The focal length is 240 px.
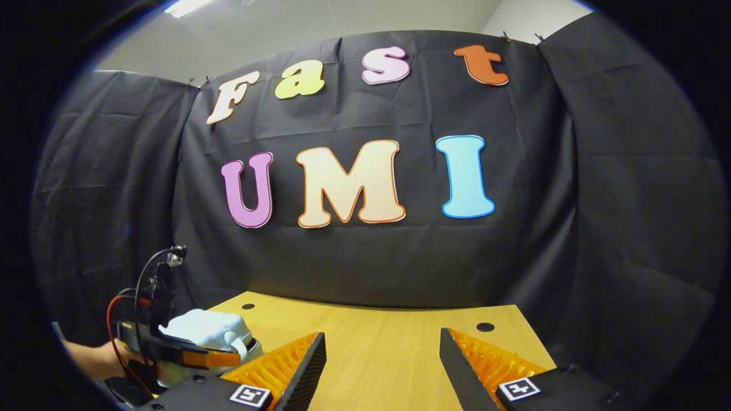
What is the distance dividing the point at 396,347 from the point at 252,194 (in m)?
0.742

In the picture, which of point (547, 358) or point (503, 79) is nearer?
point (547, 358)

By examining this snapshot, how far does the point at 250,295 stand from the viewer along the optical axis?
0.805 metres

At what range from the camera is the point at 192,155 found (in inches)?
34.69

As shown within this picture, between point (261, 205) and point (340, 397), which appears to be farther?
point (261, 205)

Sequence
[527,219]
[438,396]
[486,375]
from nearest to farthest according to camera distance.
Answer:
[486,375]
[438,396]
[527,219]

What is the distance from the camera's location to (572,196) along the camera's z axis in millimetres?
619

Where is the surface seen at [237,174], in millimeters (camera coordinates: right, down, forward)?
(-491, -148, 799)

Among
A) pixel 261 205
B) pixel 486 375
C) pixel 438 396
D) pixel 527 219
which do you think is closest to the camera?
pixel 486 375

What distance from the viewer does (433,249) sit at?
687mm

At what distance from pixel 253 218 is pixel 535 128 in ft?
3.592

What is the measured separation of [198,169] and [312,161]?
1.950 feet

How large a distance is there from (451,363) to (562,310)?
91.0cm

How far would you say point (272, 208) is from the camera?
784mm

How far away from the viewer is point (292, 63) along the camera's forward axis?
33.90 inches

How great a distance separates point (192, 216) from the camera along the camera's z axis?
0.863 m

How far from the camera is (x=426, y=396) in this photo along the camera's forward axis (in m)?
0.285

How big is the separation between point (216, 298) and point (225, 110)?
99.1cm

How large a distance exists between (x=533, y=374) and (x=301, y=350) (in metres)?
0.133

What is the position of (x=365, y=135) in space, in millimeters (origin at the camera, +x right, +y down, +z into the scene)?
(-2, -266, 751)

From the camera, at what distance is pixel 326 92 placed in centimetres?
80.0

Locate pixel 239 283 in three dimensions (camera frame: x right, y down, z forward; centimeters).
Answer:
(-52.8, 34.6, 81.5)

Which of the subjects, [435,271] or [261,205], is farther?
[261,205]
